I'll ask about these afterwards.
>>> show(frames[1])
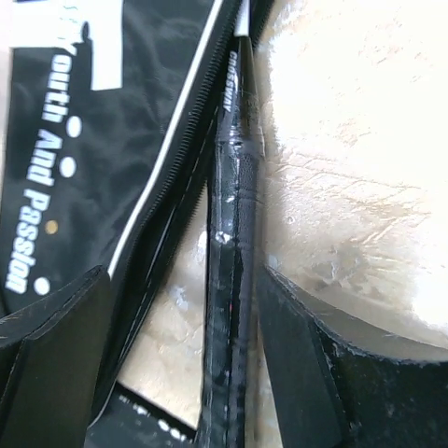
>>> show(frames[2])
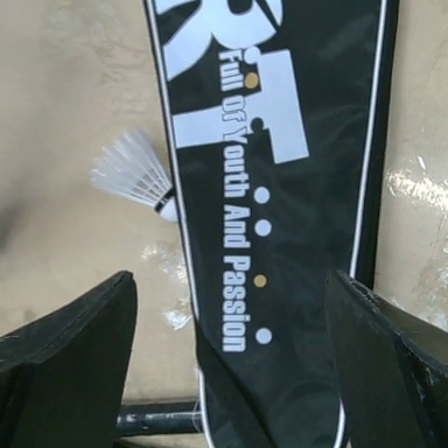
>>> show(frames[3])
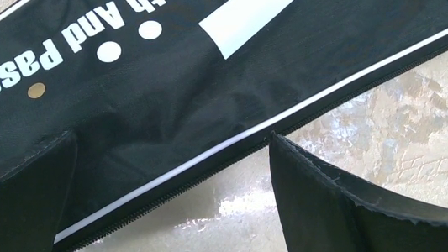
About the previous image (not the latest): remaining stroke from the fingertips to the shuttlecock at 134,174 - 17 cm
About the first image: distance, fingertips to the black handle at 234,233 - 3 cm
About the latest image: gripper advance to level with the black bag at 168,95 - 2 cm
